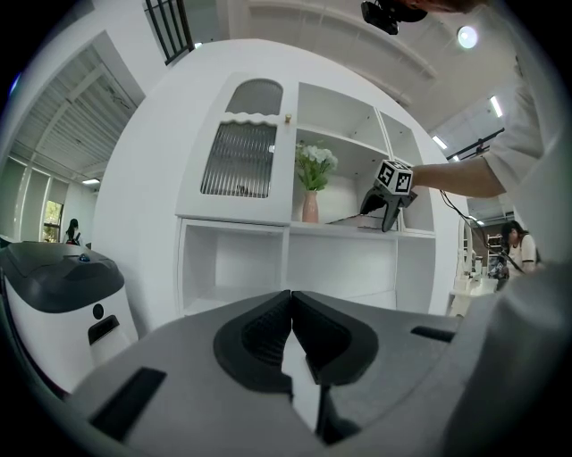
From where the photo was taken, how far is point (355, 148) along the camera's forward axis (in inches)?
16.92

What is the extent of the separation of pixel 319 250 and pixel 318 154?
1.274 feet

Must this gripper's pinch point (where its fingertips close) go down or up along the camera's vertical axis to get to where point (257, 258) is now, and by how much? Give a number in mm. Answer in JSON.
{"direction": "down", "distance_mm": 80}

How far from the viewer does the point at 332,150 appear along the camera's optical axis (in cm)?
45.7

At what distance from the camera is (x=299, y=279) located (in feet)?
1.824

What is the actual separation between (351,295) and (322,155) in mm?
630

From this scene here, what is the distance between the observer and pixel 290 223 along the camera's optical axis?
12.93 inches

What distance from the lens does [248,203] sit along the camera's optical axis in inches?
12.39

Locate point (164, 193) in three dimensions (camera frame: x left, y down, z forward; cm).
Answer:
(58.1, -15.8, 49.3)

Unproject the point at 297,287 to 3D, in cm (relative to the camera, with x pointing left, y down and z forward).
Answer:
(-4.0, 26.4, 55.0)

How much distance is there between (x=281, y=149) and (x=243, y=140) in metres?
0.112

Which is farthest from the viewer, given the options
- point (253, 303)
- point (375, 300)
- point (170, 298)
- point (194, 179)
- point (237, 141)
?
point (375, 300)

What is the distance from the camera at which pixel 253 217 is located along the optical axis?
1.026 feet

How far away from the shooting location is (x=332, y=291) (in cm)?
57.0

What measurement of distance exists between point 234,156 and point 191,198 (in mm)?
158

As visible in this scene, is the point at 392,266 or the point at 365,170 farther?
the point at 392,266

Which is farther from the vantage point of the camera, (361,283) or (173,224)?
(361,283)

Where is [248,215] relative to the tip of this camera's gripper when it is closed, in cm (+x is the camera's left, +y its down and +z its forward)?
(10.2, -8.0, 20.1)

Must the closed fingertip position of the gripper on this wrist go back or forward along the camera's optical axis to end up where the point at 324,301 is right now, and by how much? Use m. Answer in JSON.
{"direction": "back", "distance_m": 0.026}

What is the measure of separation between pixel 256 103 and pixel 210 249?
1.801 feet

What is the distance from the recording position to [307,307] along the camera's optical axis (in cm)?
8.3

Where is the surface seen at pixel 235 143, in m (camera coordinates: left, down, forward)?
(0.148, -0.237, 0.332)

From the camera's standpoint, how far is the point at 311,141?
420mm

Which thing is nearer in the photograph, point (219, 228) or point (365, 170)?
point (219, 228)

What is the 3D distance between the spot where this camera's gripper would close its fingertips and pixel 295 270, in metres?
0.468

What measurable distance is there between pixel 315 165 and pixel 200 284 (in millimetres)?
544

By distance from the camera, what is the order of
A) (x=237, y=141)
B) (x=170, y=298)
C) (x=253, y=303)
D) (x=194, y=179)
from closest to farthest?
(x=253, y=303), (x=194, y=179), (x=237, y=141), (x=170, y=298)
